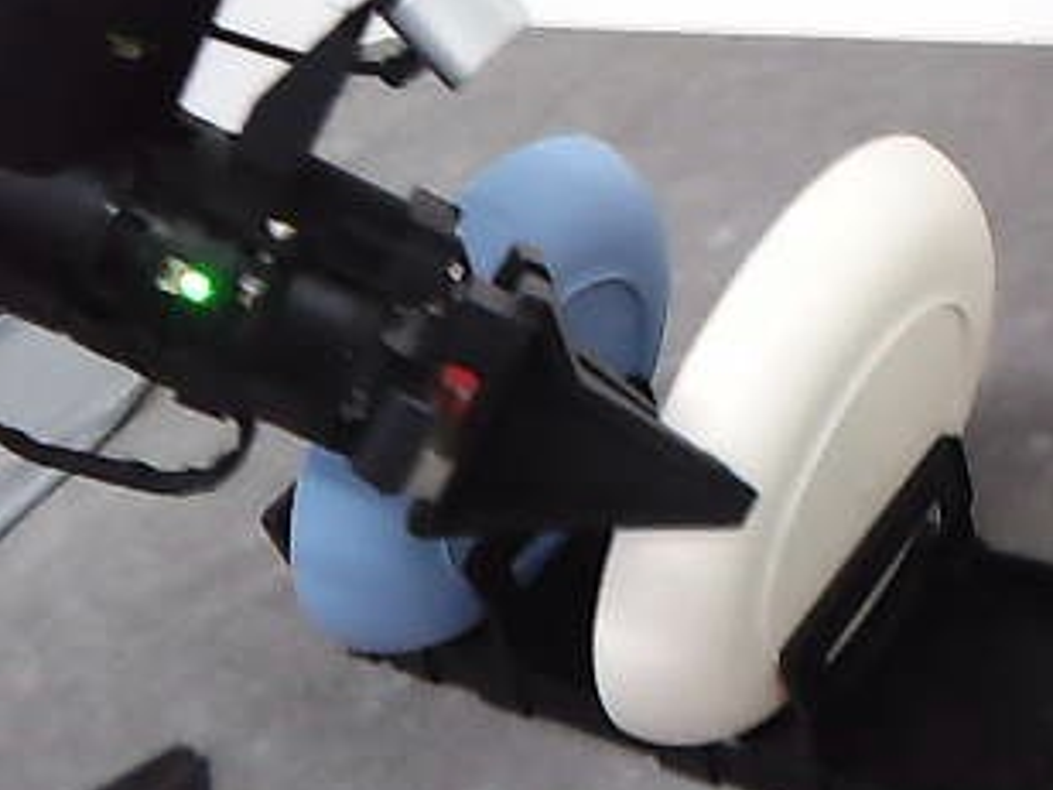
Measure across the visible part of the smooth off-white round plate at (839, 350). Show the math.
Physical span: about 19.1 cm
Opposite edges: (608, 714), (963, 178)
Span in the image = sqrt((963 - 608)^2 + (714 - 178)^2) = 643 px
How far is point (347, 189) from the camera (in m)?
0.374
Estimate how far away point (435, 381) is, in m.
0.364
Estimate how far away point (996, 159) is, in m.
0.803
